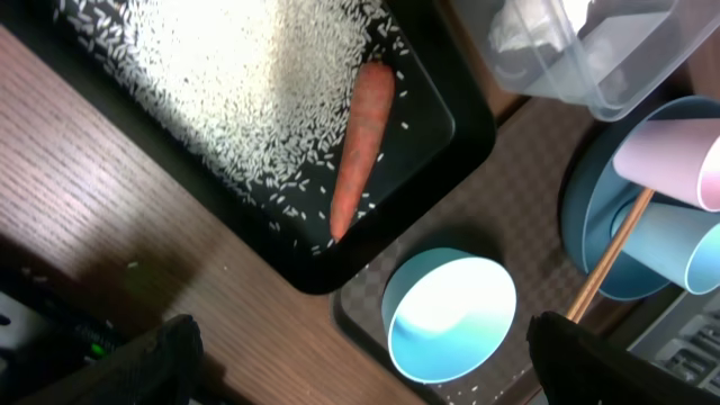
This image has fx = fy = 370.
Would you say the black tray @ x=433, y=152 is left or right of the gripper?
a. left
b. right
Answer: b.
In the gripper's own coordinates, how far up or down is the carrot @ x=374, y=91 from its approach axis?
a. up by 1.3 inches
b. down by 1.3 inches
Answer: a.
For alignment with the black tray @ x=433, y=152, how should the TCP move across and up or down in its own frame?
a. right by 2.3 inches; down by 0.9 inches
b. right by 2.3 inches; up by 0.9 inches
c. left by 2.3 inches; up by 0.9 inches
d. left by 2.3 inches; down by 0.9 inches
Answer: a.
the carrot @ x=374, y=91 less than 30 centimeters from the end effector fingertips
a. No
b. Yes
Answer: b.
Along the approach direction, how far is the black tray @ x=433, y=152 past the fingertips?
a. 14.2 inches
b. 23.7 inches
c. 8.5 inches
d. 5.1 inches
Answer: c.
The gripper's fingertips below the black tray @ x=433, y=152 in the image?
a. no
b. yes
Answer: b.
